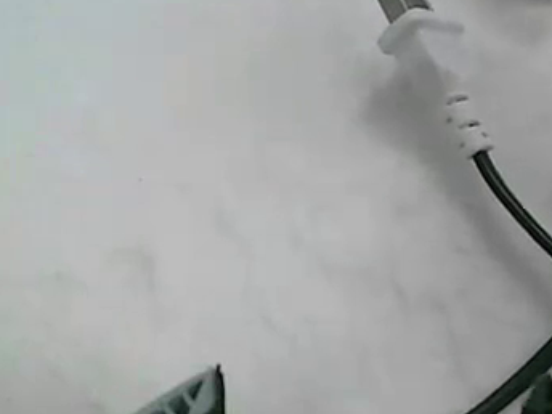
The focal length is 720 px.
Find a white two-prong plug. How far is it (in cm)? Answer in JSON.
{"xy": [424, 44], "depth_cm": 18.6}
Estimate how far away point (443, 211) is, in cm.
19.2
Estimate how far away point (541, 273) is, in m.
0.182
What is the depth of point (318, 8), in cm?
21.5
